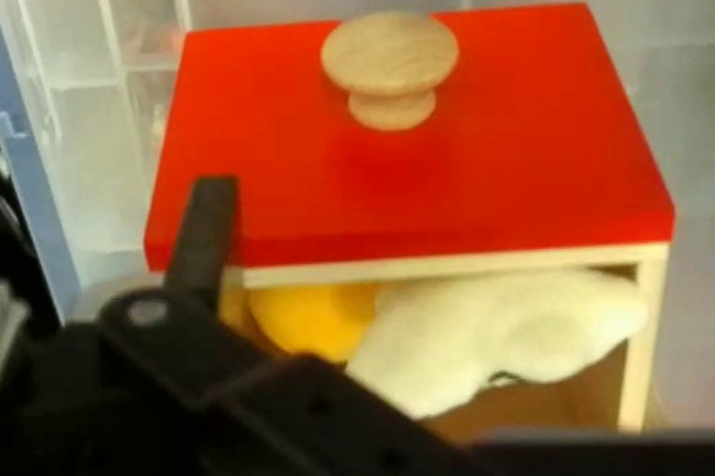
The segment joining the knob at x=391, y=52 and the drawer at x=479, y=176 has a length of 4 cm.
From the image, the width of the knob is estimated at 3 cm.
